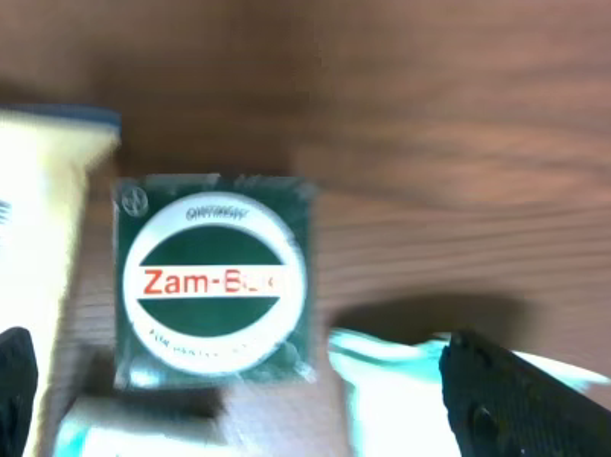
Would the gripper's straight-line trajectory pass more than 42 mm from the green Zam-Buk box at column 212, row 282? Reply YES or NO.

NO

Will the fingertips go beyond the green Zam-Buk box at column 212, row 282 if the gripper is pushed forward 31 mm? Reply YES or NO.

NO

